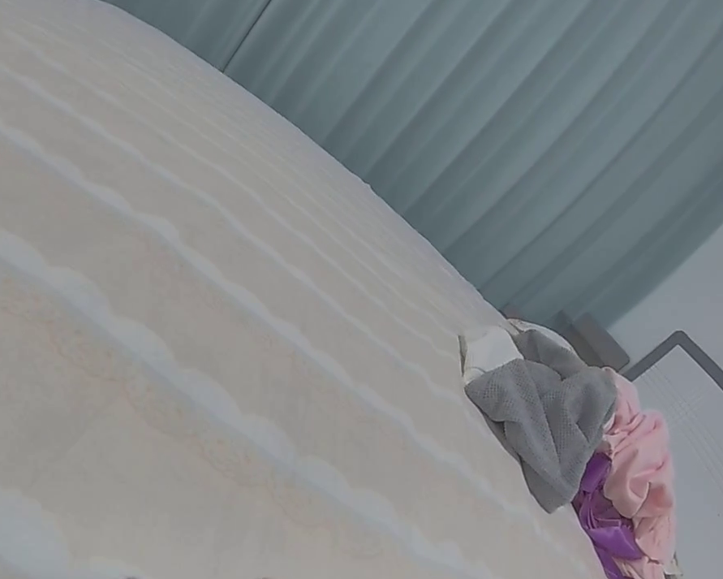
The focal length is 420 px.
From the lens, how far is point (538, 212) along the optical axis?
1559 millimetres

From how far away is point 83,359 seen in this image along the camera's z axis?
100 millimetres

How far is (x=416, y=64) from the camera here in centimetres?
136.7

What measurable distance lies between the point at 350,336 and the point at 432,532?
123mm

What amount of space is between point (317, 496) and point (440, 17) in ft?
5.02

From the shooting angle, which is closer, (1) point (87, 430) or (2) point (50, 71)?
(1) point (87, 430)

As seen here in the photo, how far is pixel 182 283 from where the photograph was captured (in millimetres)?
168

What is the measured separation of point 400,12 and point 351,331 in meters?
1.38

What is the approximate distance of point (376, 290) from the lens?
39.3cm

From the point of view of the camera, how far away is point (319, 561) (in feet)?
0.38

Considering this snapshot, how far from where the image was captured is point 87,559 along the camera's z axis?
2.48 inches

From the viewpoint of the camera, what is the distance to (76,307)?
112 millimetres

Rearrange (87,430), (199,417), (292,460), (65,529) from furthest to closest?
(292,460) > (199,417) > (87,430) > (65,529)

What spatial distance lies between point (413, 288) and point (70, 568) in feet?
1.60

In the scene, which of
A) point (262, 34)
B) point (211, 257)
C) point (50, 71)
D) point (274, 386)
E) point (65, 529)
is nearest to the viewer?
point (65, 529)

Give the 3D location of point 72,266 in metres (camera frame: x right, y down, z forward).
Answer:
(-0.098, -0.012, 0.123)

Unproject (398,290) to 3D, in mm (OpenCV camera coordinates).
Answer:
(39, 1, 462)

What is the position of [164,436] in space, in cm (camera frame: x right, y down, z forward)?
(-5.4, 4.1, 10.4)

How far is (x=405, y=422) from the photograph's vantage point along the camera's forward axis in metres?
0.24

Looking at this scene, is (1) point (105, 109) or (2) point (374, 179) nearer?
(1) point (105, 109)

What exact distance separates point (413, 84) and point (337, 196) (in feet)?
3.13

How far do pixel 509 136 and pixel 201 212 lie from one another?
4.716 feet

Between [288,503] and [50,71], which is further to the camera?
[50,71]
